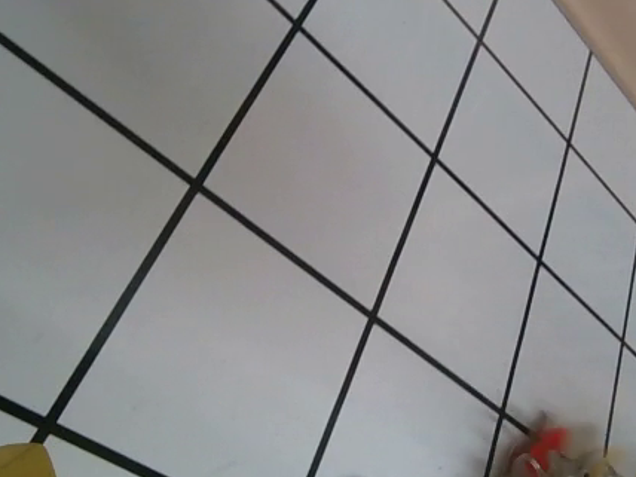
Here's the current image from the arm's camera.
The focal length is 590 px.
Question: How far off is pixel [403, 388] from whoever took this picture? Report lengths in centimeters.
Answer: about 27.2 cm

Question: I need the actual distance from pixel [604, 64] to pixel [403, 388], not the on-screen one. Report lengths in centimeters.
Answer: about 34.0 cm

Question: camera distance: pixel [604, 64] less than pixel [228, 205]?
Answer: no

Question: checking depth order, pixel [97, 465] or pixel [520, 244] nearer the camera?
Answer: pixel [97, 465]

